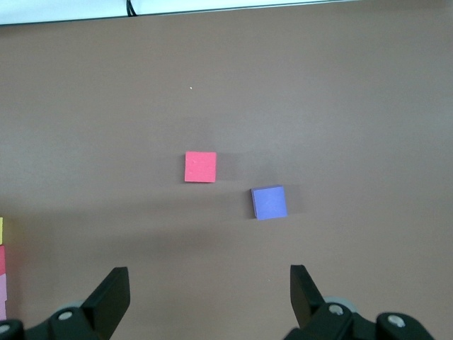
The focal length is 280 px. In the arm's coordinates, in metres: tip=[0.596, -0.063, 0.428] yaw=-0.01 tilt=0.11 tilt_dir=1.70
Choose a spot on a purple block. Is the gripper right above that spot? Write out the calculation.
Purple block: pixel (270, 203)
Spot straight below the gripper: (224, 197)
Error right in the image ~ 0.090 m
Error up in the image ~ -0.007 m
Image right, in the arm's axes = (cos(yaw), sin(yaw)) = (cos(-0.01), sin(-0.01)) = (1.000, -0.010)
Image up, in the arm's axes = (-sin(yaw), cos(yaw)) = (0.010, 1.000)
Move = error right * image right + error up * image up = 0.090 * (1.000, -0.010) + (-0.007) * (0.010, 1.000) = (0.090, -0.008) m
Target = tip + move = (0.596, -0.063) + (0.090, -0.008) = (0.686, -0.071) m
Distance to move = sqrt(0.090**2 + (-0.008)**2) = 0.090 m
Lined up (within 0.02 m)? 0.090 >= 0.02, so no
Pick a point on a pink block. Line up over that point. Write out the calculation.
Pink block: pixel (200, 163)
Spot straight below the gripper: (224, 197)
Error right in the image ~ -0.045 m
Error up in the image ~ 0.074 m
Image right, in the arm's axes = (cos(yaw), sin(yaw)) = (cos(-0.01), sin(-0.01)) = (1.000, -0.010)
Image up, in the arm's axes = (-sin(yaw), cos(yaw)) = (0.010, 1.000)
Move = error right * image right + error up * image up = -0.045 * (1.000, -0.010) + 0.074 * (0.010, 1.000) = (-0.044, 0.074) m
Target = tip + move = (0.596, -0.063) + (-0.044, 0.074) = (0.552, 0.011) m
Distance to move = sqrt((-0.044)**2 + 0.074**2) = 0.086 m
Lined up before the move (within 0.02 m)? 0.086 >= 0.02, so no
